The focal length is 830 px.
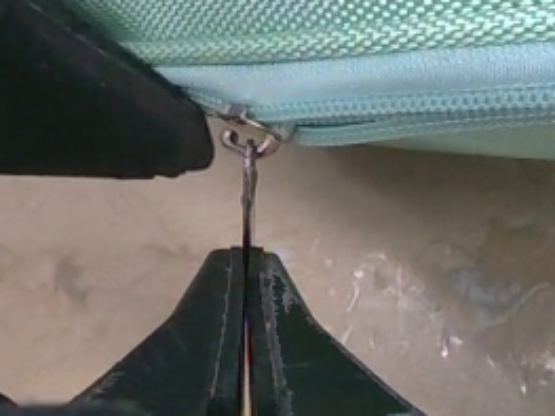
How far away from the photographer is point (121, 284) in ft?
0.942

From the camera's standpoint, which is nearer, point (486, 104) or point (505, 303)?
point (486, 104)

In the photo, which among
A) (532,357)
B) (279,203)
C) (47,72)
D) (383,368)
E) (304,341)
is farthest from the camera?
(279,203)

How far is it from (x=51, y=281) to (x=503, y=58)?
0.783 ft

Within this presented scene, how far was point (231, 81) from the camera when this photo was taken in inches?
5.45

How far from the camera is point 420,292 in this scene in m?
0.216

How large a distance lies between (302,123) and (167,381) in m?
0.060

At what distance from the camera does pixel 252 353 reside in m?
0.099

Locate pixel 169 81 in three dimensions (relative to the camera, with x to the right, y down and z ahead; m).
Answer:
(-0.019, -0.023, 0.149)

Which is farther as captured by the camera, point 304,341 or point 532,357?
point 532,357

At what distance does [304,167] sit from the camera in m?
0.241

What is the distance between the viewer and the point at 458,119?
0.120 metres

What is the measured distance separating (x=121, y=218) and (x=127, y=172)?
0.135 meters

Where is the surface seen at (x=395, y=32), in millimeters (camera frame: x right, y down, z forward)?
(17, -25, 117)

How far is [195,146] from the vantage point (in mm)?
151

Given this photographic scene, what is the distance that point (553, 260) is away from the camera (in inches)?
7.67

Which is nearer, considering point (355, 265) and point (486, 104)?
point (486, 104)

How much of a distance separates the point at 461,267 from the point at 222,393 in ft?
0.442

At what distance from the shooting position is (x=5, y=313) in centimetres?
32.9

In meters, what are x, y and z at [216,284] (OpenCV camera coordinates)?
(-0.009, 0.011, 0.124)

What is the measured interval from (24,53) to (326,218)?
11.0 cm

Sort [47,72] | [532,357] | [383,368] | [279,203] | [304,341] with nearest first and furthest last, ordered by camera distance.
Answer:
[304,341], [47,72], [532,357], [383,368], [279,203]

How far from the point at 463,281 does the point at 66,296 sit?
6.22 inches
